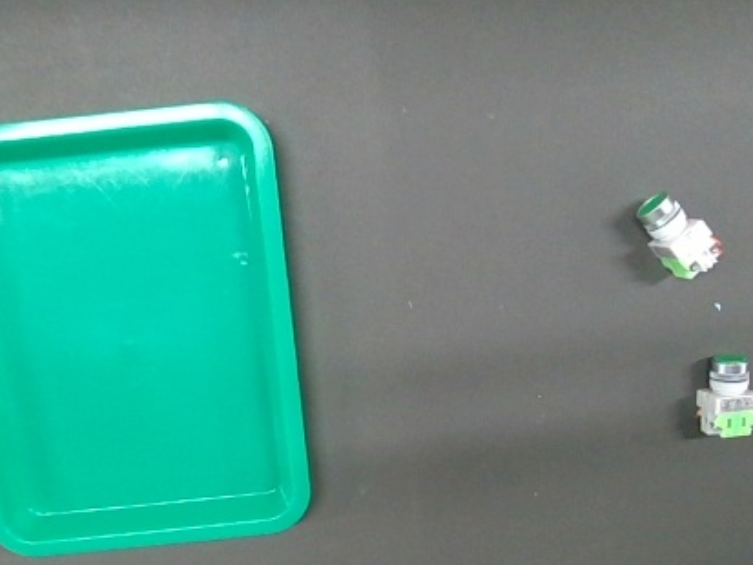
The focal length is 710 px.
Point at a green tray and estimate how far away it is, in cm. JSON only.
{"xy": [106, 270], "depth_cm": 54.8}
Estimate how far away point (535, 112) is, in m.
0.524
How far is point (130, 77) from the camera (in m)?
0.513
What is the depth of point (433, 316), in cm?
56.2
